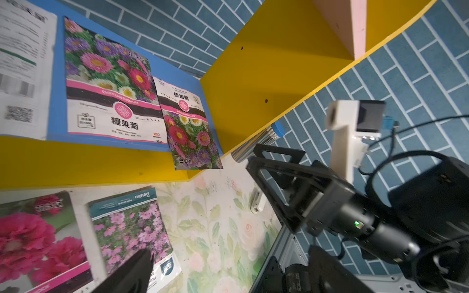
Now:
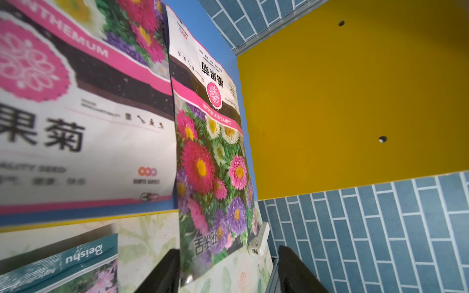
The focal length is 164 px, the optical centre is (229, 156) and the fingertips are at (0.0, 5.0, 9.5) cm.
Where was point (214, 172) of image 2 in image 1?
[187, 137]
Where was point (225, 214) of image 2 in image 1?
[195, 154]
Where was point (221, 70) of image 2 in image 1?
[186, 92]
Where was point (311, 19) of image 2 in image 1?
[229, 49]
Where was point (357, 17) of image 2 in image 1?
[247, 42]
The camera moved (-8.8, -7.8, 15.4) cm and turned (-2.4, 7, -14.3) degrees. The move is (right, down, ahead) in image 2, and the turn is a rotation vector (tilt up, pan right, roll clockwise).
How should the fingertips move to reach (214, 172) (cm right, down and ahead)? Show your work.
Same point in image 1: (187, 137)
Lens distortion: small
Corrected for the turn = (187, 137) rotated by (2.4, -7, 14.3) degrees = (172, 116)
Disparity in y = 116 - 172 = -56 px
Pixels from centre = 116 - 156 = -40 px
Depth = (focal length * move down - pixels from centre * move ahead) / disparity = (164 * (-7.8) - (-40) * 15.4) / (-56) = (-1279.2 - (-616)) / (-56) = -663.2 / (-56) = 11.8 cm
Right of the camera = (x - centre x) * depth / focal length = (214 - 229) * 11.8 / 164 = -1.1 cm
Down from the camera = (y - centre y) * depth / focal length = (172 - 156) * 11.8 / 164 = 1.2 cm
Offset = (right, down, depth) - fingertips = (-1.1, 1.2, 11.8) - (0.0, 5.0, 9.5) = (-1.1, -3.8, 2.3) cm
Would the fingertips close on that exact spot? no
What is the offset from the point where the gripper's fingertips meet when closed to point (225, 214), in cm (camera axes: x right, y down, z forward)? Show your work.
Same point in image 1: (195, 154)
Lens distortion: small
Corrected for the turn = (195, 154) rotated by (2.4, -7, 14.3) degrees = (176, 136)
Disparity in y = 136 - 214 = -78 px
Pixels from centre = 136 - 156 = -20 px
Depth = (focal length * move down - pixels from centre * move ahead) / disparity = (164 * (-7.8) - (-20) * 15.4) / (-78) = (-1279.2 - (-308)) / (-78) = -971.2 / (-78) = 12.5 cm
Right of the camera ~ -0.3 cm
Down from the camera ~ 4.1 cm
Offset = (right, down, depth) - fingertips = (-0.3, 4.1, 12.5) - (0.0, 5.0, 9.5) = (-0.3, -0.9, 3.0) cm
Would the fingertips close on that exact spot? no
